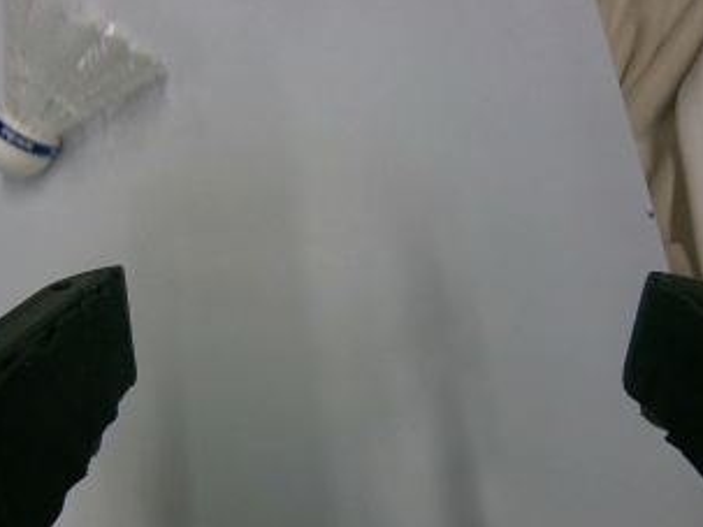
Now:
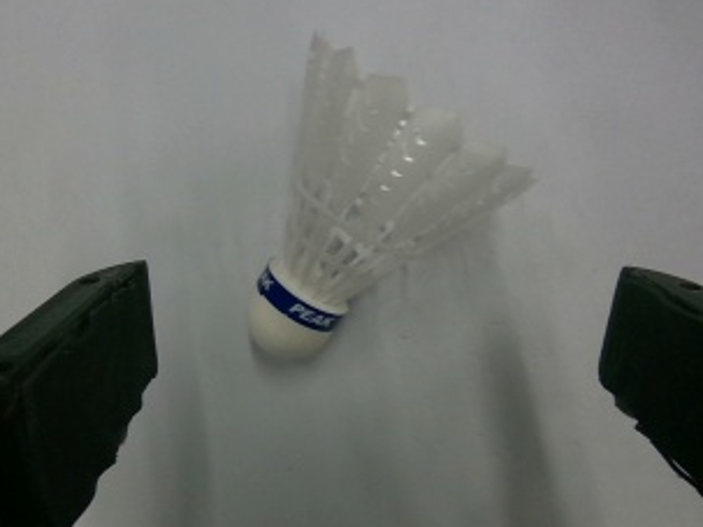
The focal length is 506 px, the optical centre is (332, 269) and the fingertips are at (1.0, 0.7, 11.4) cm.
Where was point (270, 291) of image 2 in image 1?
out of view
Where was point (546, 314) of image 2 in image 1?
[191, 158]
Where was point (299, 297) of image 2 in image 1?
[21, 134]
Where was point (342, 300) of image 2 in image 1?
[53, 136]
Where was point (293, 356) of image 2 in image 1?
[20, 175]
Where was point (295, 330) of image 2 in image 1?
[21, 156]
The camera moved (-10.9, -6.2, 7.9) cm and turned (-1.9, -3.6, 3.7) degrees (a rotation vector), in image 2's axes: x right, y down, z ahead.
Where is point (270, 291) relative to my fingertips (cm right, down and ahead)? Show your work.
In image 1: out of view, so can't triangulate
Depth ≈ 13.2 cm
Right of the camera = (x - centre x) × depth / focal length = (270 - 332) × 13.2 / 506 = -1.6 cm
Down from the camera = (y - centre y) × depth / focal length = (291 - 269) × 13.2 / 506 = 0.6 cm
Offset = (right, down, depth) - fingertips = (-1.6, 0.6, 13.2) - (1.0, 0.7, 11.4) = (-2.6, -0.1, 1.8) cm
Between the fingers? no
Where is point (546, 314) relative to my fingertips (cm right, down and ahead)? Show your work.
In image 1: (191, 158)
Lens distortion: small
Corrected for the turn = (191, 158) rotated by (1.9, 3.6, -3.7) degrees = (216, 150)
Parallax in x = 216 - 546 = -330 px
Pixels from centre = 216 - 332 = -116 px
Depth = (focal length × move right - pixels from centre × move ahead) / parallax = (506 × (-10.9) - (-116) × 7.9) / (-330) = (-5515.4 - (-916.4)) / (-330) = -4599 / (-330) = 13.9 cm
Right of the camera = (x - centre x) × depth / focal length = (546 - 332) × 13.9 / 506 = 5.9 cm
Down from the camera = (y - centre y) × depth / focal length = (314 - 269) × 13.9 / 506 = 1.2 cm
Offset = (right, down, depth) - fingertips = (5.9, 1.2, 13.9) - (1.0, 0.7, 11.4) = (4.9, 0.5, 2.5) cm
Between the fingers? no
